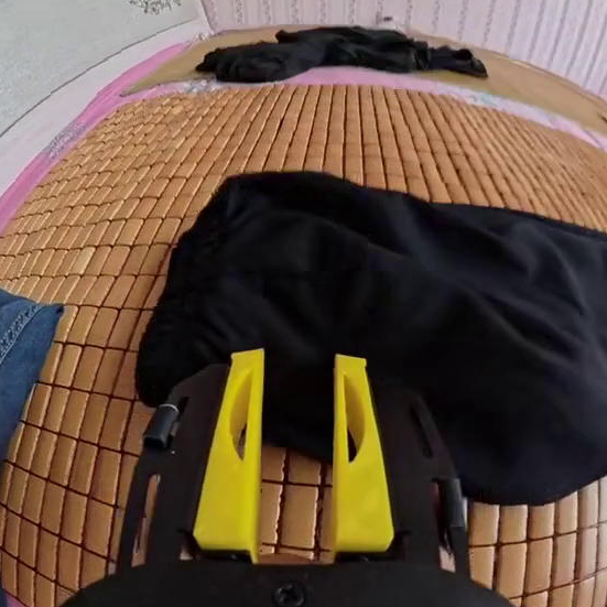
### Please tell me the depth of pixel x=32, y=325 as seen from the camera.
[A] 8.2 in
[B] 46.9 in
[C] 26.2 in
[D] 14.6 in
A

### What depth would a depth sensor at the camera report for pixel x=192, y=167?
[A] 30.4 in
[B] 16.2 in
[C] 107.3 in
[D] 57.1 in
B

### I want to know how far pixel x=105, y=551 is from the camera.
[A] 12.4 in
[B] 56.3 in
[C] 5.8 in
[D] 26.4 in
C

